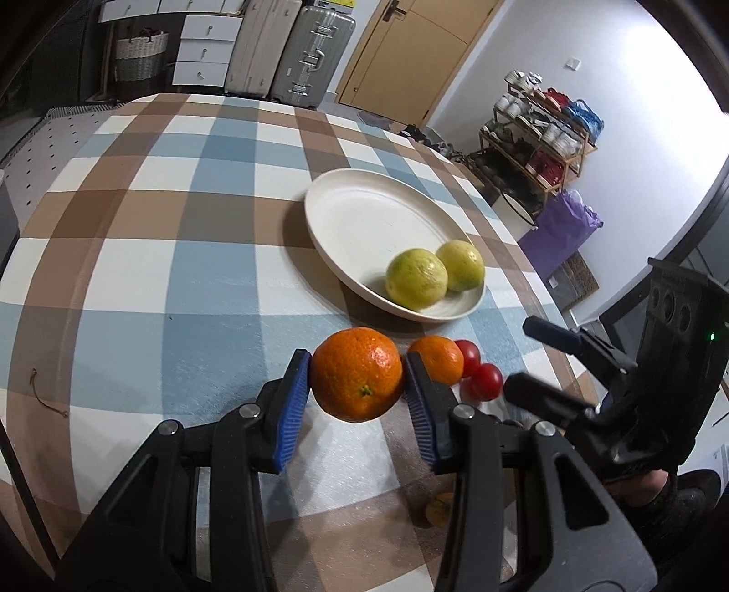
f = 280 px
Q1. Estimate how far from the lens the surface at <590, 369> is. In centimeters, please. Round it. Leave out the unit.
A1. 16

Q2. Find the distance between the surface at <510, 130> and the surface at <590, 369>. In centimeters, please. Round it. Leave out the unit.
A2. 185

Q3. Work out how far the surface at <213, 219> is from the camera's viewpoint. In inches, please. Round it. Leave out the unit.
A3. 8

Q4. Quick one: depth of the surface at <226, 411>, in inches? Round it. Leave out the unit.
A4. 5

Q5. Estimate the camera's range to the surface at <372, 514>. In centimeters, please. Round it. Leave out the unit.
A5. 12

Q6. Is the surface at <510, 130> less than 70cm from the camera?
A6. No.

